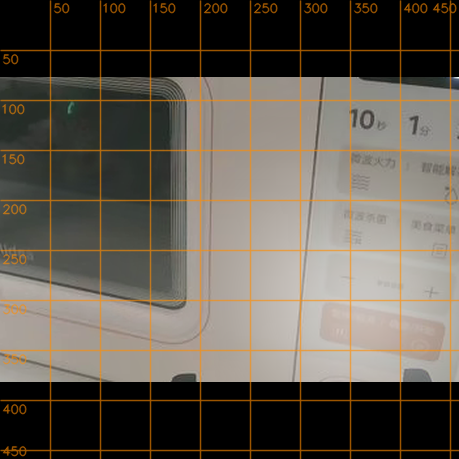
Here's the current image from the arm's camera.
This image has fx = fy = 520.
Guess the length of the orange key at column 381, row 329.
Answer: Roughly 6cm at its longest.
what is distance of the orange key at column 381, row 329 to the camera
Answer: 25cm from the camera.
